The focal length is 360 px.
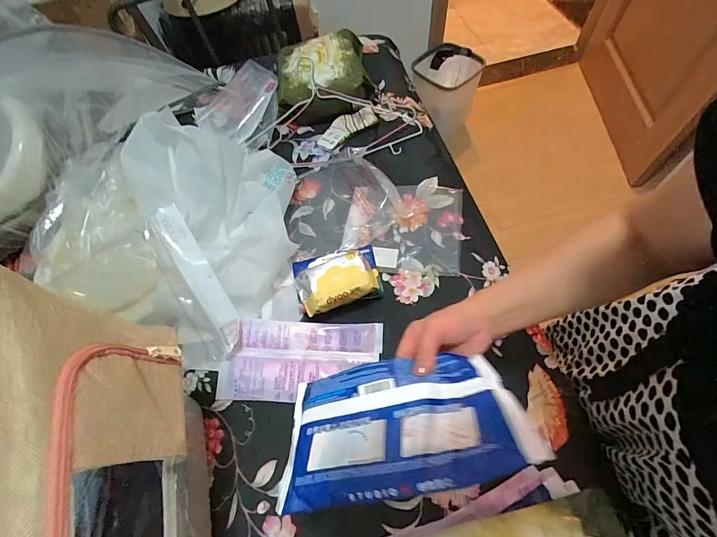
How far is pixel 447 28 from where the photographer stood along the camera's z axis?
2043 millimetres

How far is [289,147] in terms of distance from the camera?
895 millimetres

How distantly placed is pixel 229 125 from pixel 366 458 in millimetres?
839

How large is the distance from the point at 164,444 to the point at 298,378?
0.31m

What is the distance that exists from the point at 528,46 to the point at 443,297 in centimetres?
202.7

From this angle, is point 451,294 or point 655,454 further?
point 451,294

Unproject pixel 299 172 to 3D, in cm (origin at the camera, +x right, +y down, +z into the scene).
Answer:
(-13.5, -21.8, 81.9)

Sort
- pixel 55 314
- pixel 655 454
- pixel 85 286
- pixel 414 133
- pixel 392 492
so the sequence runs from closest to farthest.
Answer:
1. pixel 55 314
2. pixel 392 492
3. pixel 655 454
4. pixel 85 286
5. pixel 414 133

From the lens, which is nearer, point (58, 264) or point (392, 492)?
point (392, 492)

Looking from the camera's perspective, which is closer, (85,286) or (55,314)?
(55,314)

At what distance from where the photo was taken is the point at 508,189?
1.59 m

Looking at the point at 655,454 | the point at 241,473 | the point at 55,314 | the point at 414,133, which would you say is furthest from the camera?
the point at 414,133

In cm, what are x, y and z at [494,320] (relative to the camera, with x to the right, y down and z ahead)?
(15.0, 5.8, 39.9)

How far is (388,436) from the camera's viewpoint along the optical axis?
1.068 feet

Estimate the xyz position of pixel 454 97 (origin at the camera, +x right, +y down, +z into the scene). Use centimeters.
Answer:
(39.8, -70.5, 149.6)

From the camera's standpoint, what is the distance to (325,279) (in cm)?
61.1

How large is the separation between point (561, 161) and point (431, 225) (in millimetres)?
1328

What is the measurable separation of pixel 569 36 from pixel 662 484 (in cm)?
257.2

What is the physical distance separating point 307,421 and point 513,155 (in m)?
1.68

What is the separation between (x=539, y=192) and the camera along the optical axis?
63.21 inches

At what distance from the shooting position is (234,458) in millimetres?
566

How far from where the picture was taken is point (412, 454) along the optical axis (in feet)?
1.02

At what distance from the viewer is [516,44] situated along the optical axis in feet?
6.57
